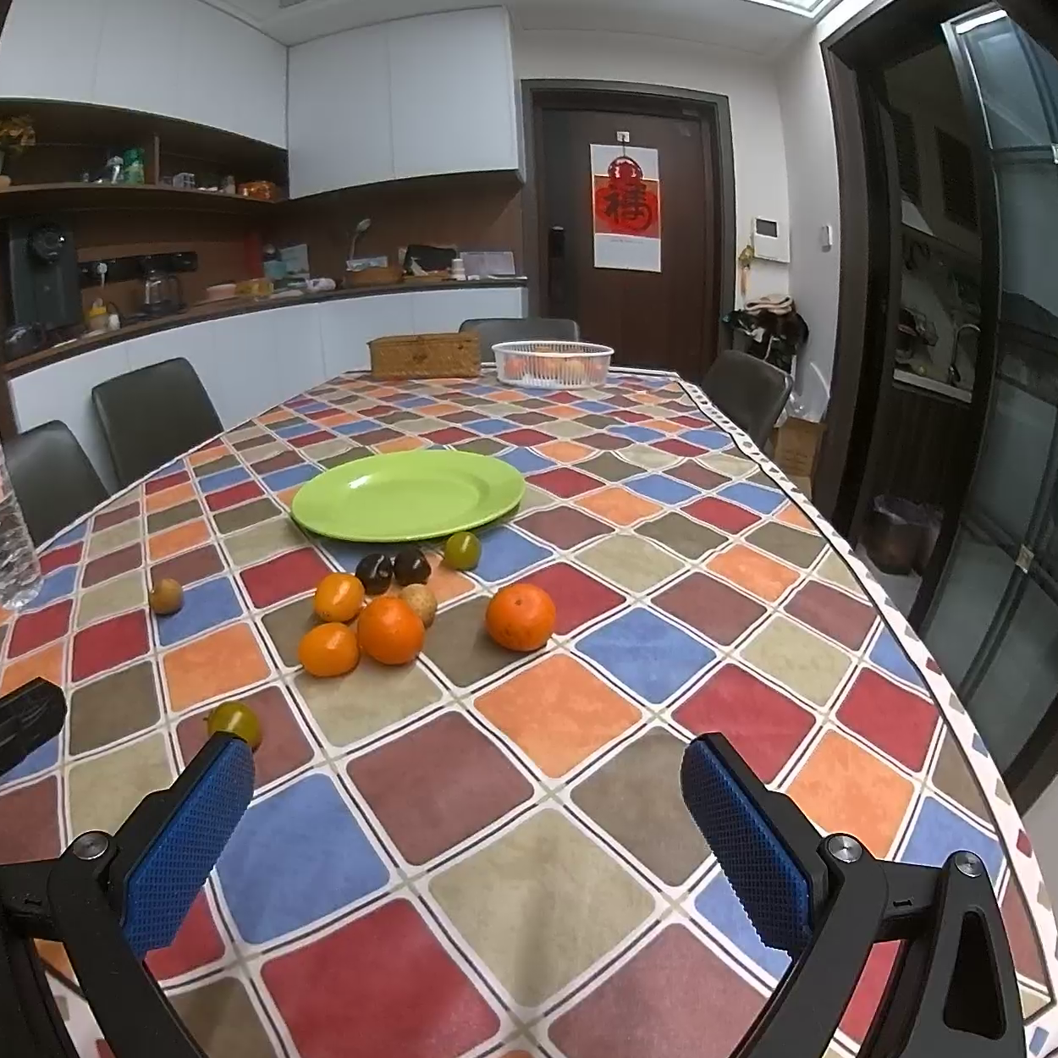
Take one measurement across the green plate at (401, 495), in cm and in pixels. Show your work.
Physical span ≈ 21.6 cm
Opposite edges: (292, 509), (524, 483)
Span in the image = √((524 - 292)² + (509 - 483)²) = 233 px
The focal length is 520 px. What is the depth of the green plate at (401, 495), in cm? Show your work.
Distance = focal length × physical span / span in the image = 520 × 21.6 / 233 = 48.2 cm
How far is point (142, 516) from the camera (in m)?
0.531
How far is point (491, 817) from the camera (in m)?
0.211
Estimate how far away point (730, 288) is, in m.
1.919
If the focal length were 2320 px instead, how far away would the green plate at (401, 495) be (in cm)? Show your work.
Distance = focal length × physical span / span in the image = 2320 × 21.6 / 233 = 215.1 cm
